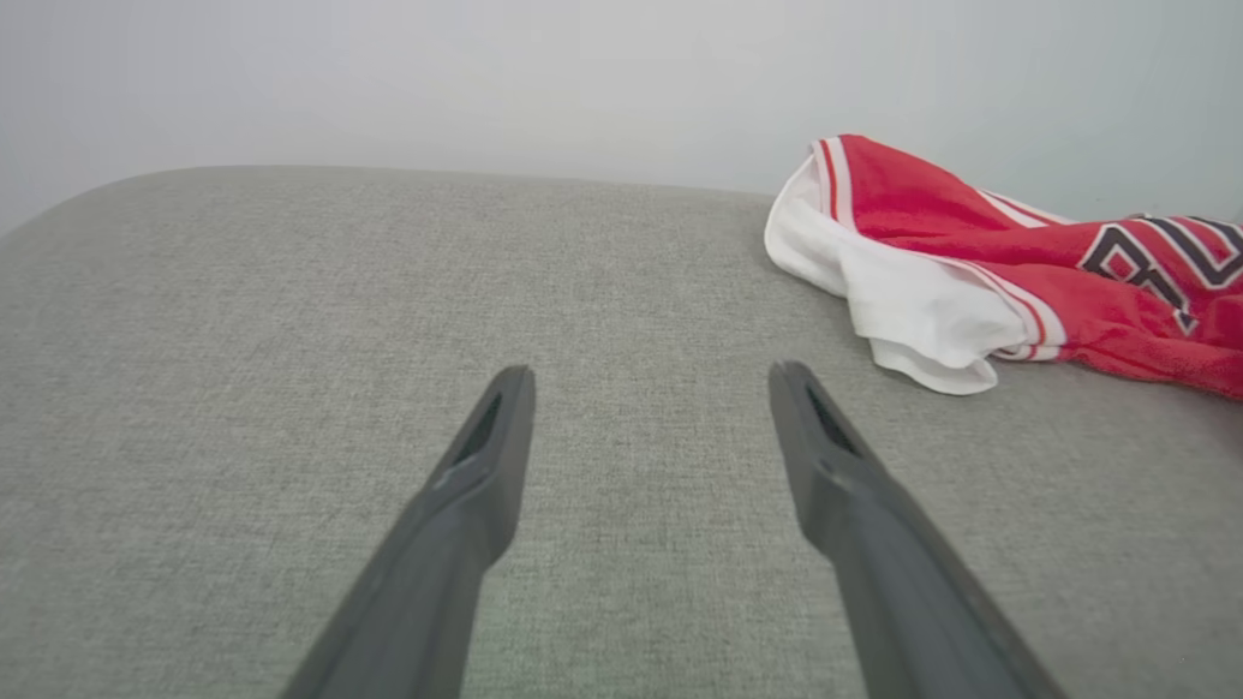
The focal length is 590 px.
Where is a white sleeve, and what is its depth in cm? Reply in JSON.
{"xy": [931, 316], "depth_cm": 23.0}
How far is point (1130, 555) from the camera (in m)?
0.179
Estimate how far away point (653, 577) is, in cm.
16.3
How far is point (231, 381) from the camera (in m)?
0.211
